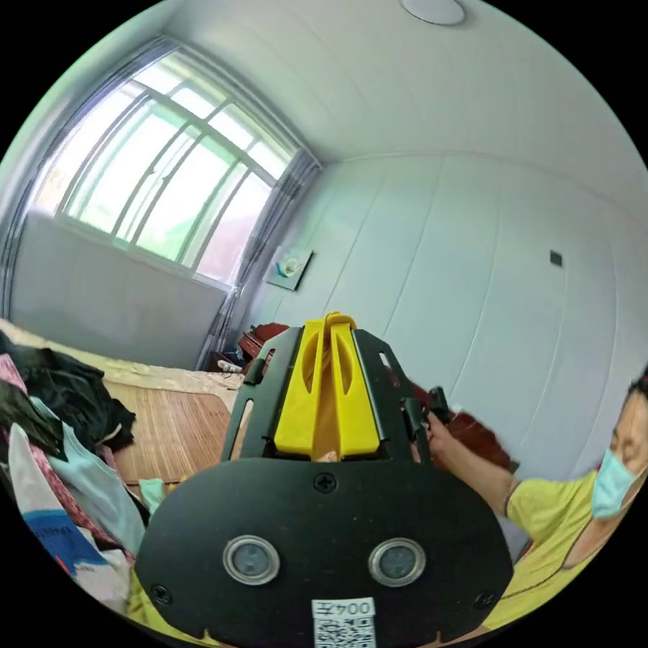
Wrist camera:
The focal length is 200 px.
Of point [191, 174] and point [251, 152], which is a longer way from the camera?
Point [251, 152]

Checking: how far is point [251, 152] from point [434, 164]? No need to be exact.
About 2.6 meters

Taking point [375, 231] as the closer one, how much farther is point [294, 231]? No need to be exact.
About 0.8 meters

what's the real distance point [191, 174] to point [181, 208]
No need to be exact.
About 0.5 meters

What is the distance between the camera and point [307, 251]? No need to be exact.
About 2.6 meters

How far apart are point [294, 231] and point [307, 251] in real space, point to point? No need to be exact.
About 0.6 meters

